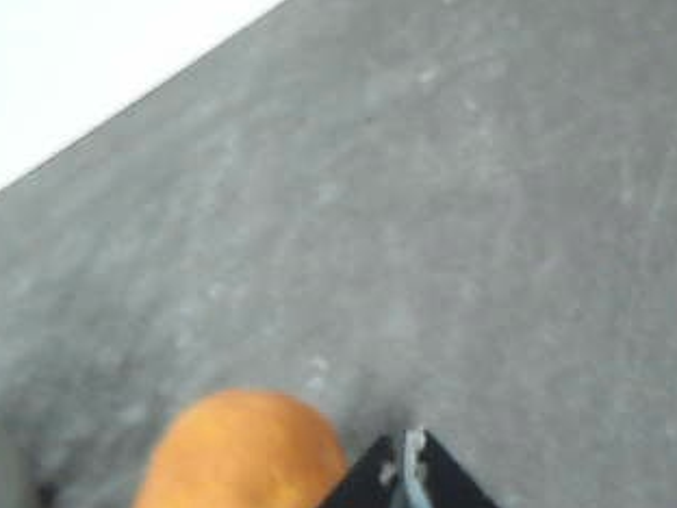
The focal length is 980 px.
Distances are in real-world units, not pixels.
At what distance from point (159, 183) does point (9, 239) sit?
0.607ft

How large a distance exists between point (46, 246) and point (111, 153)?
0.10 m

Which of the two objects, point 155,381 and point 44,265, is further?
point 44,265

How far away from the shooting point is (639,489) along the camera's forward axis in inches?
10.11

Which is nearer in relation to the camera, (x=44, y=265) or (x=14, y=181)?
(x=44, y=265)

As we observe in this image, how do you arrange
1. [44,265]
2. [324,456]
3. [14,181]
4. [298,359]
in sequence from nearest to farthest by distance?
[324,456] → [298,359] → [44,265] → [14,181]

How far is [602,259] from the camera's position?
33.0 cm

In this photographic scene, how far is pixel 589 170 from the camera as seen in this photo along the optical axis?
0.37m

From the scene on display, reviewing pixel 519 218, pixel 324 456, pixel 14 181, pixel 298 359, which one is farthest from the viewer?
pixel 14 181

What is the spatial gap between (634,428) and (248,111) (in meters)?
0.43

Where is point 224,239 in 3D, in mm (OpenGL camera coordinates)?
(-62, 8, -537)

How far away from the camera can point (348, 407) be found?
36.2 centimetres

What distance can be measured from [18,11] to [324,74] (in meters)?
0.34

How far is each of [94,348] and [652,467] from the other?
35.6cm

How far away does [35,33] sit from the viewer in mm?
837

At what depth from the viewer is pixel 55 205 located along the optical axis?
2.548ft

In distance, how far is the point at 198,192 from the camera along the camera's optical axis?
0.61 metres

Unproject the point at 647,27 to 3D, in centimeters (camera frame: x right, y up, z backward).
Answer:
(13.3, 9.8, -41.7)

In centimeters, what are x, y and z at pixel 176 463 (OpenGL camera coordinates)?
(-4.8, -6.2, -29.3)

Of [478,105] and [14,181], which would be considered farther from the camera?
[14,181]

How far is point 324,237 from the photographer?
18.38 inches

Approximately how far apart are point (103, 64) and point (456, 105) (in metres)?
0.46

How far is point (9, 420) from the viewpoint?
544 millimetres
